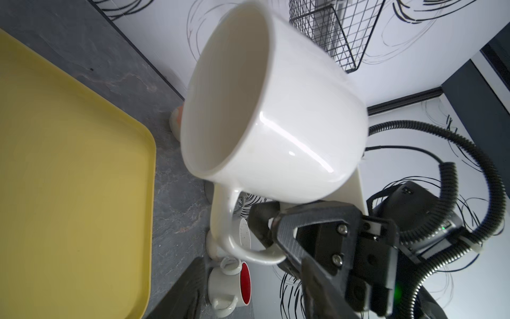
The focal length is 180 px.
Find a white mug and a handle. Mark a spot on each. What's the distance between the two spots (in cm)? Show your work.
White mug: pixel (275, 126), depth ≈ 6.7 cm
Handle: pixel (271, 256), depth ≈ 11.0 cm
Gap in the image plane ≈ 6.7 cm
Depth gap = 11.0 - 6.7 = 4.3 cm
Total distance = √(gap in the image plane² + depth gap²) = √(6.7² + 4.3²) = 8.0 cm
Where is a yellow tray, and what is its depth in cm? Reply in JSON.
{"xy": [78, 151], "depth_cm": 21.0}
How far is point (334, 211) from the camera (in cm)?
12.9
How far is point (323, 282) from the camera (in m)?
0.073
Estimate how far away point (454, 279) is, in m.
0.595
